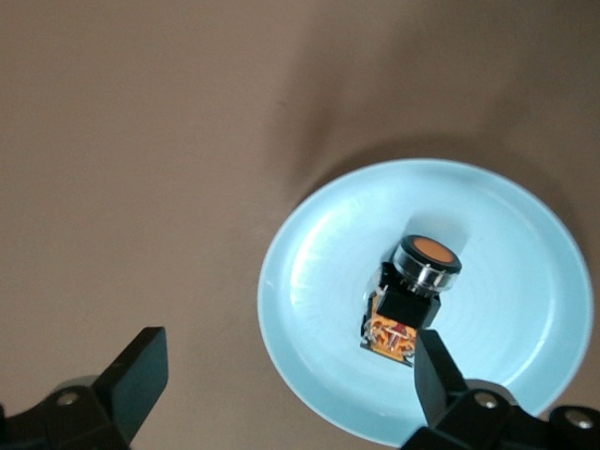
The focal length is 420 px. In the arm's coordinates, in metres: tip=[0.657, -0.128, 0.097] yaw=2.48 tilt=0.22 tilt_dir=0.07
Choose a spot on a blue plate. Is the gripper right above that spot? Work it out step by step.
Blue plate: at (314, 288)
Spot straight below the gripper: (324, 263)
Gap right in the image: about -0.006 m
Gap up in the image: about -0.018 m
Image right, in the arm's axes = (cos(yaw), sin(yaw)) = (cos(2.48), sin(2.48)) = (-0.789, 0.614)
Image up, in the arm's axes = (-sin(yaw), cos(yaw)) = (-0.614, -0.789)
Move = gap right * image right + gap up * image up = -0.006 * (-0.789, 0.614) + (-0.018) * (-0.614, -0.789) = (0.016, 0.011) m
Goal = tip + move = (0.657, -0.128) + (0.016, 0.011) = (0.673, -0.117) m
Distance to move = sqrt(0.016^2 + 0.011^2) = 0.019 m
Lined up (within 0.02 m)? 0.019 < 0.02, so yes
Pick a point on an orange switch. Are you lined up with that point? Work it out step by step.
Orange switch: at (411, 297)
Spot straight below the gripper: (324, 263)
Gap right in the image: about 0.050 m
Gap up in the image: about -0.007 m
Image right, in the arm's axes = (cos(yaw), sin(yaw)) = (cos(2.48), sin(2.48)) = (-0.789, 0.614)
Image up, in the arm's axes = (-sin(yaw), cos(yaw)) = (-0.614, -0.789)
Move = gap right * image right + gap up * image up = 0.050 * (-0.789, 0.614) + (-0.007) * (-0.614, -0.789) = (-0.035, 0.036) m
Goal = tip + move = (0.657, -0.128) + (-0.035, 0.036) = (0.622, -0.092) m
Distance to move = sqrt((-0.035)^2 + 0.036^2) = 0.050 m
Lined up (within 0.02 m)? 0.050 >= 0.02, so no
